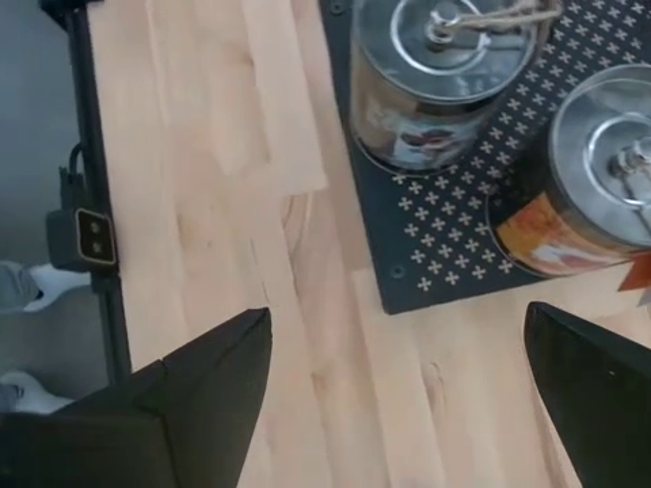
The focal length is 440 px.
the spot at [528, 183] depth value:
19.0 centimetres.
distance camera to the spot at [159, 94]:
43.0 centimetres.
the spot at [182, 279] camera range:
39.8 centimetres.
